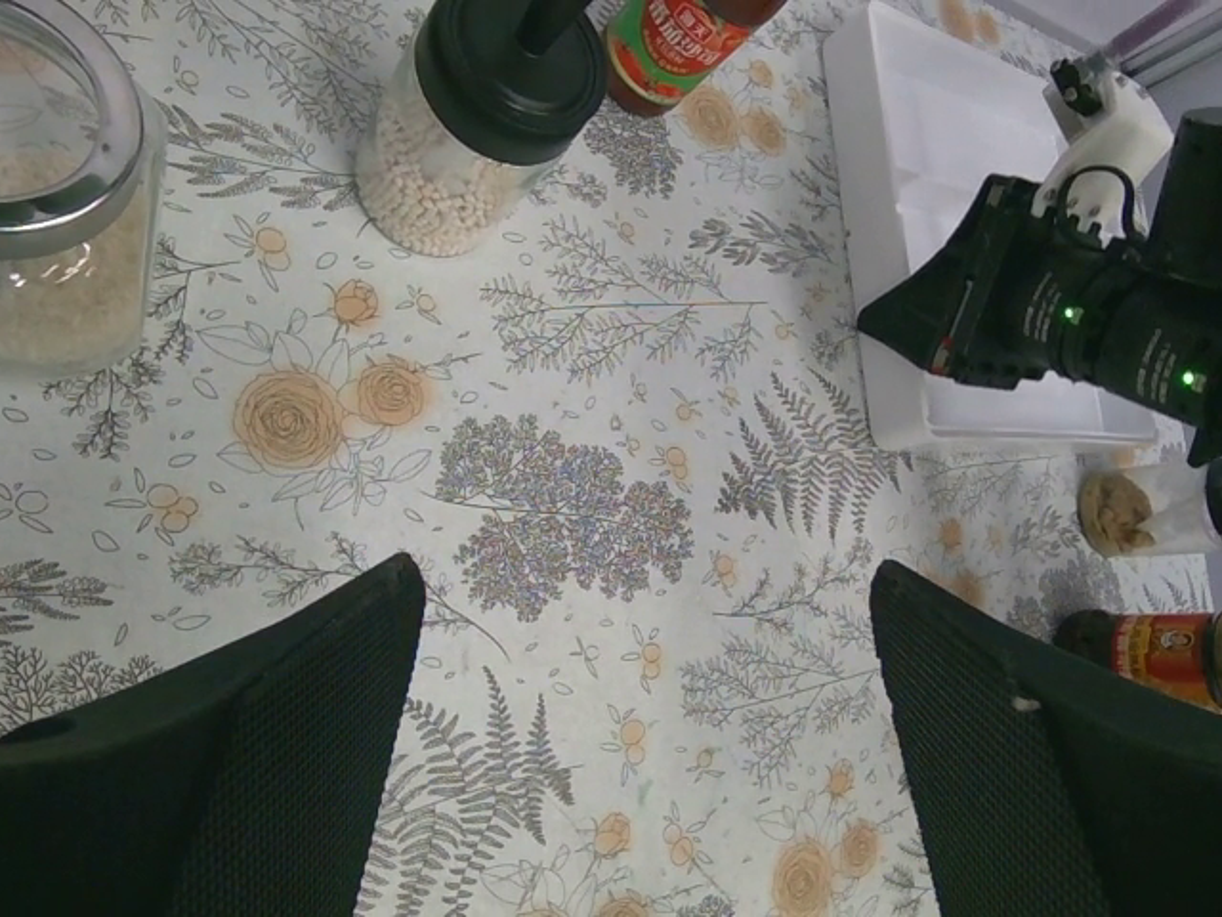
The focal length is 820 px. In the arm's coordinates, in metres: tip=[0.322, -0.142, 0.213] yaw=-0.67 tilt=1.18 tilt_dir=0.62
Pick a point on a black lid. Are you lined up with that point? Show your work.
Black lid: at (512, 100)
Going straight down, the gripper lands at: (360, 616)
Gap right in the picture ≈ 0.007 m
Gap up in the picture ≈ 0.161 m
Picture right, in the arm's axes = (cos(yaw), sin(yaw)) = (cos(-0.67), sin(-0.67)) = (0.784, -0.621)
Picture up, in the arm's axes = (-sin(yaw), cos(yaw)) = (0.621, 0.784)
Move = gap right × picture right + gap up × picture up = 0.007 × (0.784, -0.621) + 0.161 × (0.621, 0.784) = (0.105, 0.122) m
New position = tip + move = (0.322, -0.142) + (0.105, 0.122) = (0.427, -0.020) m
Length of the move = √(0.105² + 0.122²) = 0.161 m
Lined up (within 0.02 m)? 0.161 ≥ 0.02, so no
